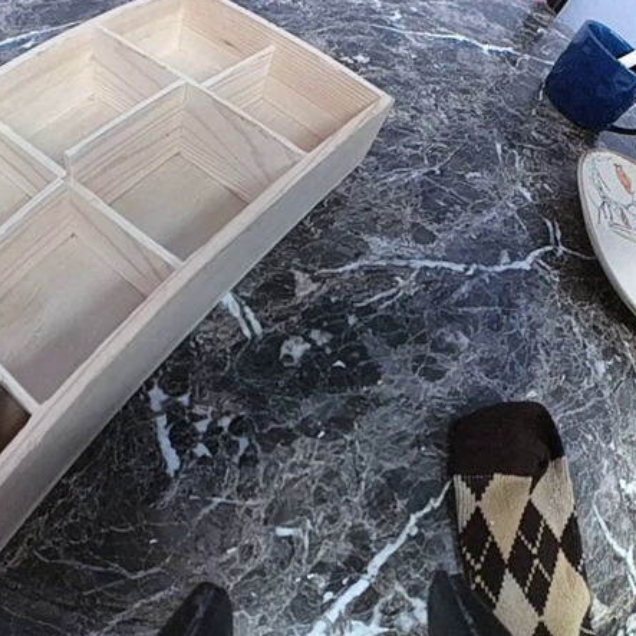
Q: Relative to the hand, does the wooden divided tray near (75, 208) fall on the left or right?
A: Left for the wooden divided tray near (75, 208).
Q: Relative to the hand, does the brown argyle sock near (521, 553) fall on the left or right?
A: Right for the brown argyle sock near (521, 553).
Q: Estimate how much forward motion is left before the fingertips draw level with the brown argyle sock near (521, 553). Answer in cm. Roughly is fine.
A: That'd be 9 centimeters.
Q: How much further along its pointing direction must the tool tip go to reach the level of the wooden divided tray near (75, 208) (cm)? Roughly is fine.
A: Still 14 centimeters.
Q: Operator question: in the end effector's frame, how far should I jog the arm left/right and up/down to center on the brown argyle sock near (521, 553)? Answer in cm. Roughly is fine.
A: Move the gripper 10 centimeters to the right and 10 centimeters down.
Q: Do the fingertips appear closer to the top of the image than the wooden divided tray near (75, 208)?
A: No.
